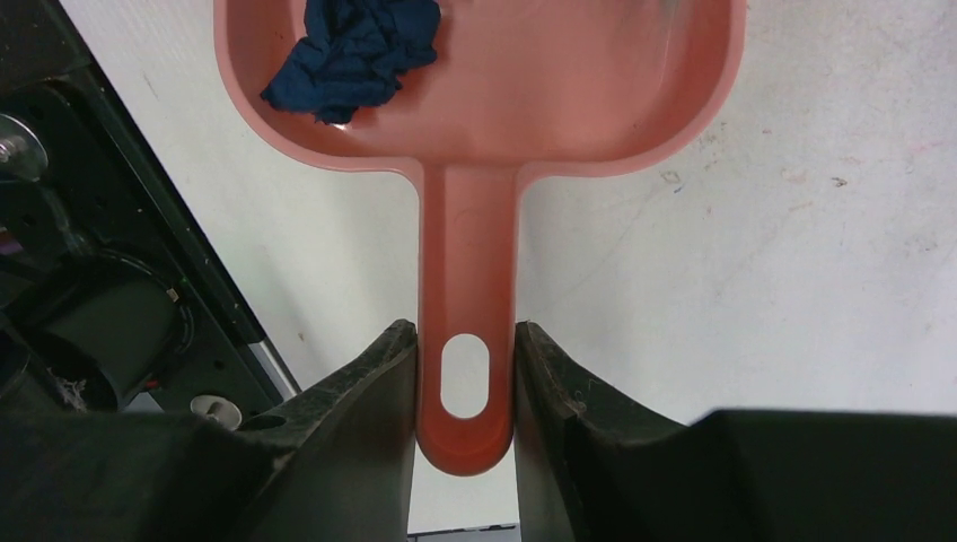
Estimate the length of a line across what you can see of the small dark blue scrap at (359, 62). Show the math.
True span ≈ 4.0 cm
Endpoints: (286, 62), (433, 62)
Apparent span = 433 − 286 = 147 px
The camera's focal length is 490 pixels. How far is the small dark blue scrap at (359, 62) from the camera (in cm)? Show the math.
Distance = focal length × true span ÷ apparent span = 490 × 4.0 ÷ 147 = 13.3 cm
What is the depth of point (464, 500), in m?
0.337
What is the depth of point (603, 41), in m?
0.142
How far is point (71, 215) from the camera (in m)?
0.227
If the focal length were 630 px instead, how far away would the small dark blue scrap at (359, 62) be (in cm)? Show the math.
Distance = focal length × true span ÷ apparent span = 630 × 4.0 ÷ 147 = 17.1 cm
